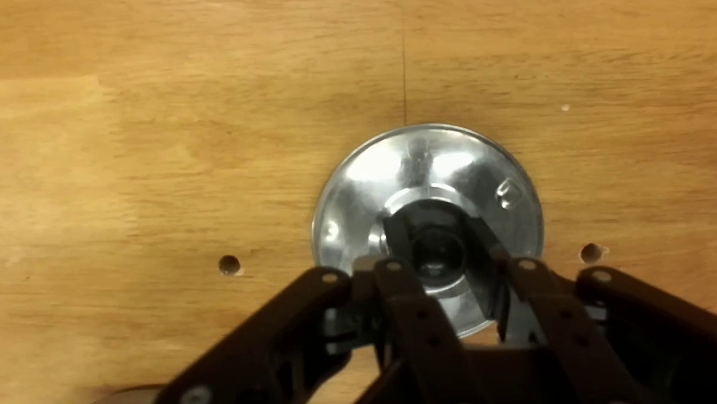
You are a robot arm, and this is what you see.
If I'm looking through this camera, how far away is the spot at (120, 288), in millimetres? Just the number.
190
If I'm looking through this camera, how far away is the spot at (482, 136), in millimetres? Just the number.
162
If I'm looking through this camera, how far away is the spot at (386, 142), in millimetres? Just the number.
163
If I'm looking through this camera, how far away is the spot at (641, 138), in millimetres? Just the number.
170
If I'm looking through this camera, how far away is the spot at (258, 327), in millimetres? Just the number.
98
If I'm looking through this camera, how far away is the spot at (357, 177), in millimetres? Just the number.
166
